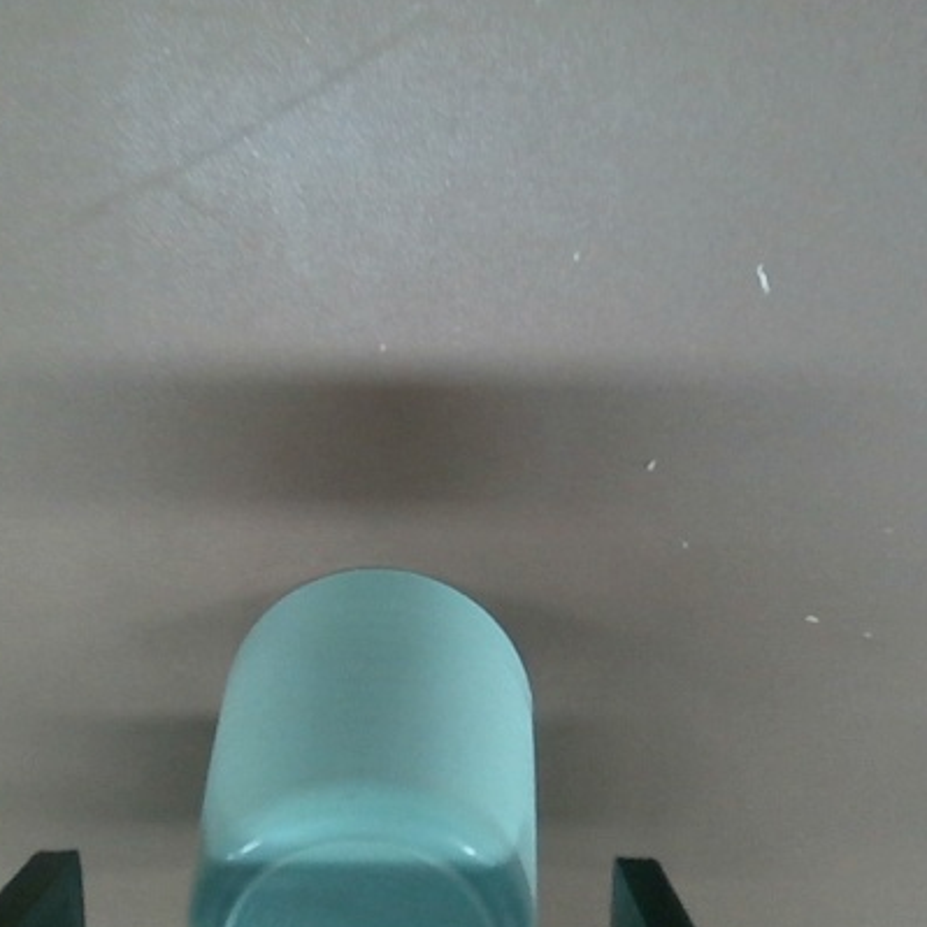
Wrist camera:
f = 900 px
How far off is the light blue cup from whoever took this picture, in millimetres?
130 mm
